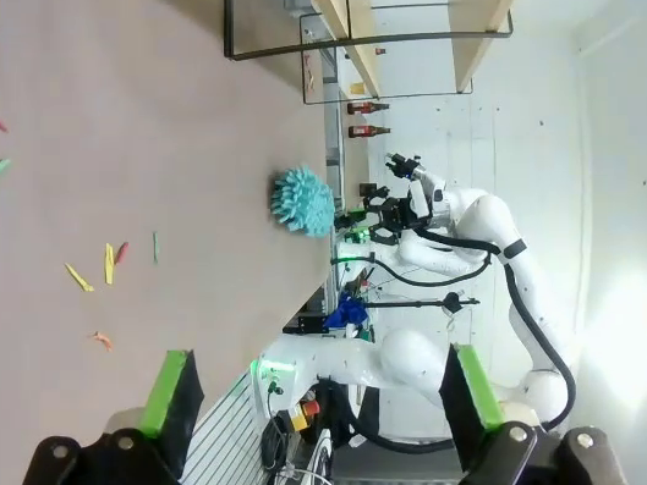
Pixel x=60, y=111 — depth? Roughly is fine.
10in

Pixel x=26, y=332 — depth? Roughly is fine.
9in

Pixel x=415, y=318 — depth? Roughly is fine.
106in

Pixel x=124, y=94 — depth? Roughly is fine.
13in

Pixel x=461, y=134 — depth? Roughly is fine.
103in

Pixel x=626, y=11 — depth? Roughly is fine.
70in

